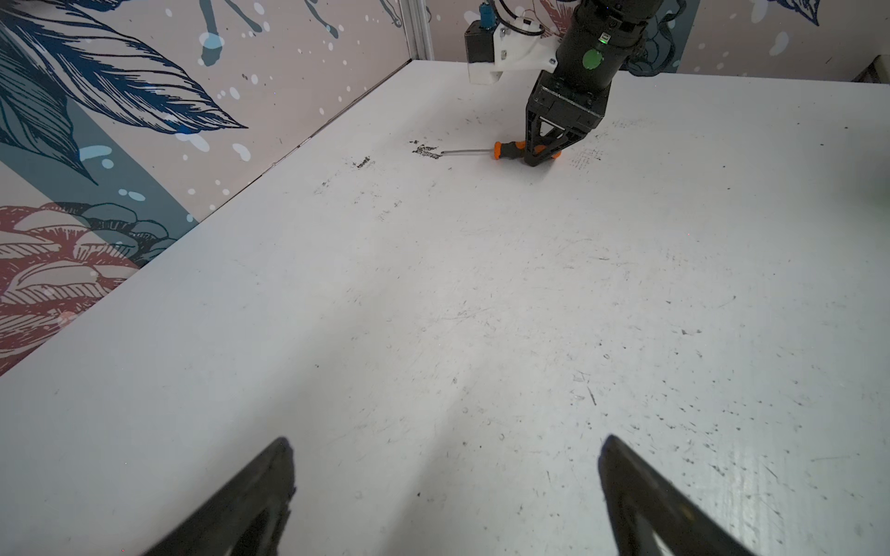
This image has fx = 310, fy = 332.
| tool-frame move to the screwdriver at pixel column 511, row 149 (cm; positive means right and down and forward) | +9, -4, +35 |
